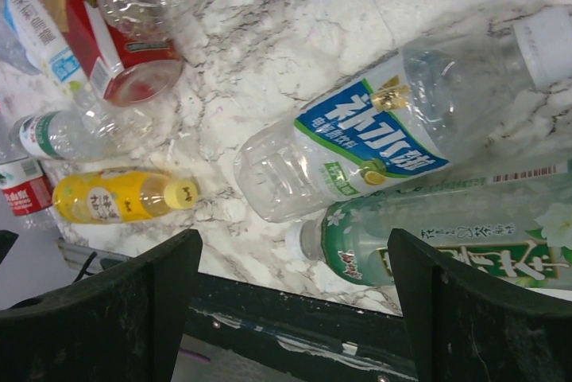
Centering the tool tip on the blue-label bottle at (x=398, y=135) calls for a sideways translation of 2.0 inches to the right.
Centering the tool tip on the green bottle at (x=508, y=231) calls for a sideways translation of 3.9 inches to the right.
